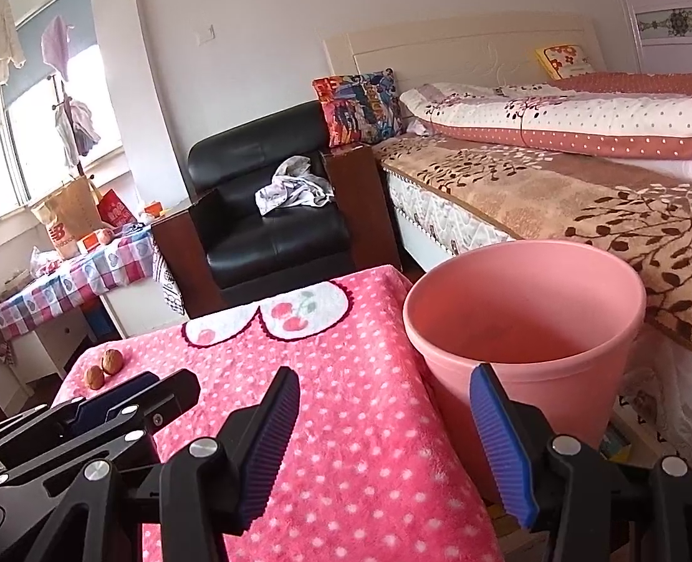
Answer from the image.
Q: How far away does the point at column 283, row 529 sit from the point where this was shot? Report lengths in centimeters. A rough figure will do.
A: 21 cm
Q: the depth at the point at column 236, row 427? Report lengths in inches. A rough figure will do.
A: 4 in
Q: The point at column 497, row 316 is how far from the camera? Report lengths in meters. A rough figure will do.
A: 0.44 m
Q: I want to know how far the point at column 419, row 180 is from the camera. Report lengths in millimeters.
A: 999 mm
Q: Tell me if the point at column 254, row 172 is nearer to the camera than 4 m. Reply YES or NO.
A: YES
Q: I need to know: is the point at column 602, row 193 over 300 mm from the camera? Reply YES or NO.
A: YES
